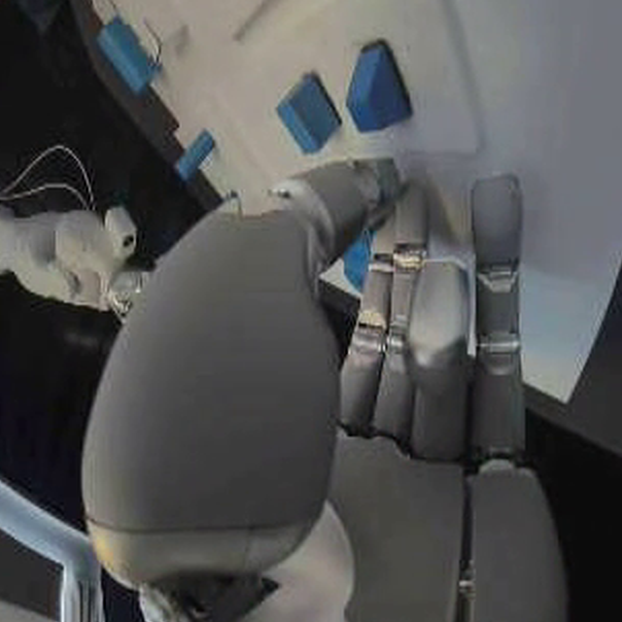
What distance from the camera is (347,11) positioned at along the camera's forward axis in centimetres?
6.6

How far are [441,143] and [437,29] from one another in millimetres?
33

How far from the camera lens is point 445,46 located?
0.184ft

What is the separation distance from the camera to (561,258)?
0.267 feet

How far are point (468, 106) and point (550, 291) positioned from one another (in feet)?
0.26

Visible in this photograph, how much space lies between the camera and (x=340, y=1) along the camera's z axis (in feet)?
0.21

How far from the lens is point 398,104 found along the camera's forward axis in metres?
0.08

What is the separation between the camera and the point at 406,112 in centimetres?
7.9

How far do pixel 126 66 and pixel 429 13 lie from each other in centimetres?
25.0

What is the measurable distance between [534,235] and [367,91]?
0.08 metres

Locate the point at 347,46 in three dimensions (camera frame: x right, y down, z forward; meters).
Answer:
(0.012, -0.071, 0.077)

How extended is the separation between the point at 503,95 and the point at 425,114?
0.086 ft

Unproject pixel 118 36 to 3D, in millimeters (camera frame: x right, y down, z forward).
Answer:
(-164, -178, 154)

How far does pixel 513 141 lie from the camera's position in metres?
0.07

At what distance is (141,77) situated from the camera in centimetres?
18.1

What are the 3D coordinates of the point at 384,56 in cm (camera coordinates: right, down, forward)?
(2.2, -6.0, 6.8)

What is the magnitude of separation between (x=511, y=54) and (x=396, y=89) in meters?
0.04

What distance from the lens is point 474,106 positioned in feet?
0.22
